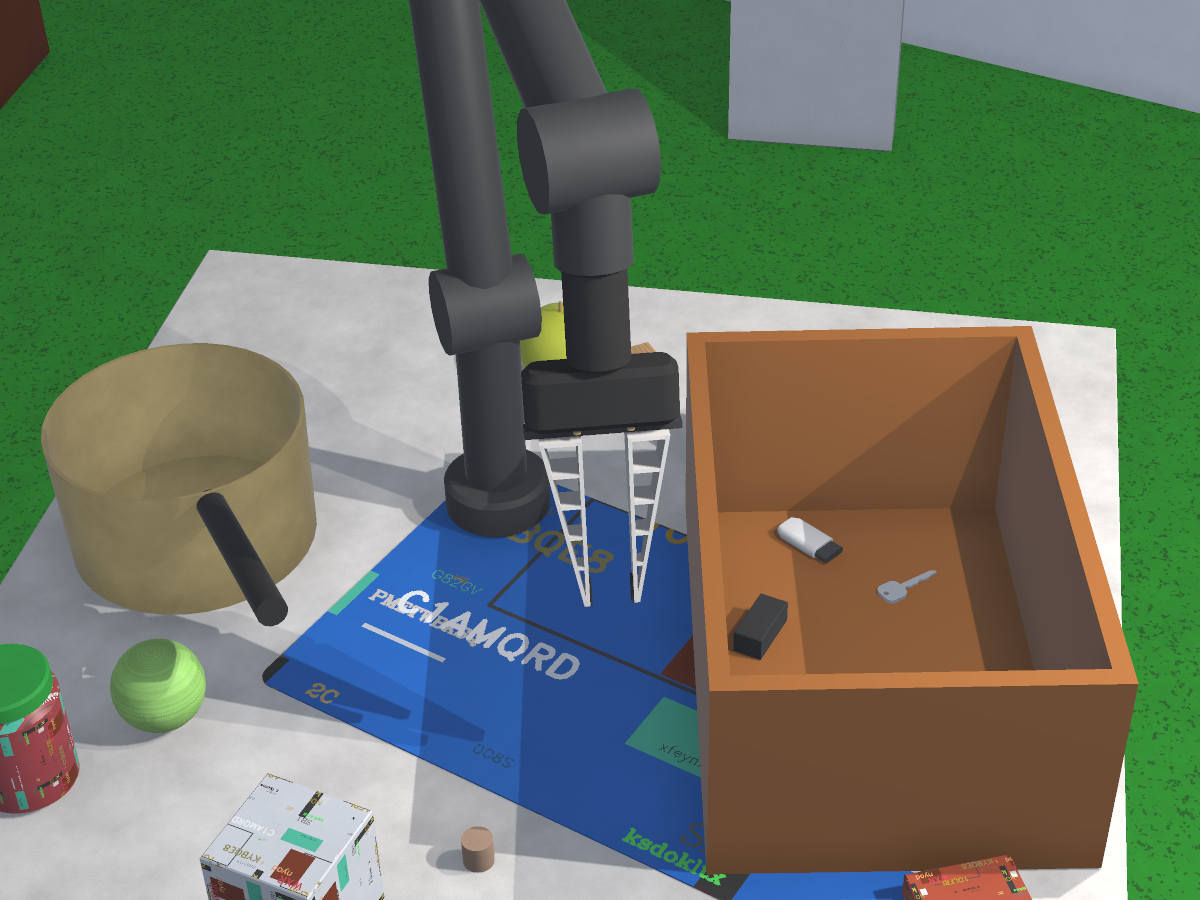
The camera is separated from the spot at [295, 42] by 4.0 metres.
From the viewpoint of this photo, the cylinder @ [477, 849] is 1.3 metres away.
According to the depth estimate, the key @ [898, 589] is 1.5 metres from the camera.
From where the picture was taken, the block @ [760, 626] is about 1.5 metres away.
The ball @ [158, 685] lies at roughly 1.4 metres from the camera.
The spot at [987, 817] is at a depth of 1.3 metres.
